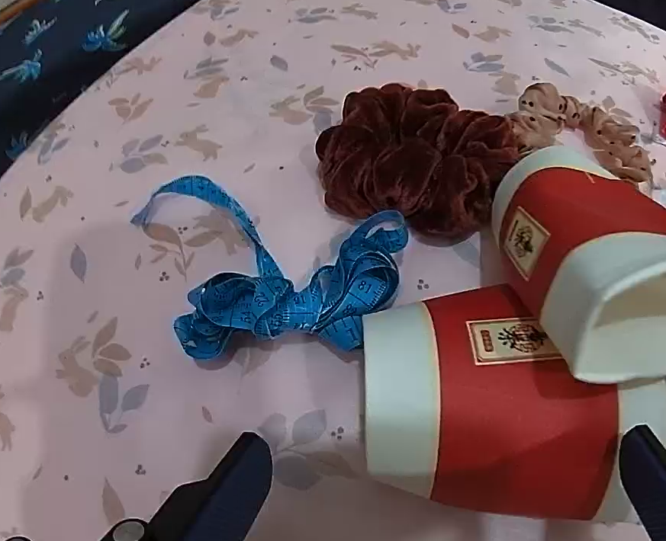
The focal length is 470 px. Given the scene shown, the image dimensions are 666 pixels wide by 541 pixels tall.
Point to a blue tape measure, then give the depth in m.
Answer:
[294,299], 0.154 m

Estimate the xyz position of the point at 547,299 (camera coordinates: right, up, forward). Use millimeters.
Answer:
(50, -7, 102)

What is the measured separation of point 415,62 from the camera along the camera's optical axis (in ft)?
0.82

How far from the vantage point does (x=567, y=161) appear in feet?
0.47

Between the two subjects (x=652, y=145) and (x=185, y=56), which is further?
(x=185, y=56)

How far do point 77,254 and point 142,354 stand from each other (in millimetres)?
65

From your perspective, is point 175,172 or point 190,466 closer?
point 190,466

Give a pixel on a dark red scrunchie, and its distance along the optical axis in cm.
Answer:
(410, 156), 16.9 cm

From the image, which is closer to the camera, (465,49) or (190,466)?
(190,466)

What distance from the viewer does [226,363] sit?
16.1 centimetres

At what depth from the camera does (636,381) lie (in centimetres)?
9.8

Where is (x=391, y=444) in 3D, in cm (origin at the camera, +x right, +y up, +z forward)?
(1.4, -4.4, 11.3)

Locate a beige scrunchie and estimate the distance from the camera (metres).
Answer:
(586, 126), 0.204 metres

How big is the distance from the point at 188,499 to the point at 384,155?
13.3cm

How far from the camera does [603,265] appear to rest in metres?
0.09

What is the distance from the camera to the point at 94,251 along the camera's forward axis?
0.19 meters

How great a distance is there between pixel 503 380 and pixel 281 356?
8.0 centimetres

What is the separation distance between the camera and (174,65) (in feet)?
0.88

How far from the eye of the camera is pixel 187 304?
0.573 ft

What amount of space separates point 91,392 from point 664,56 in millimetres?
410
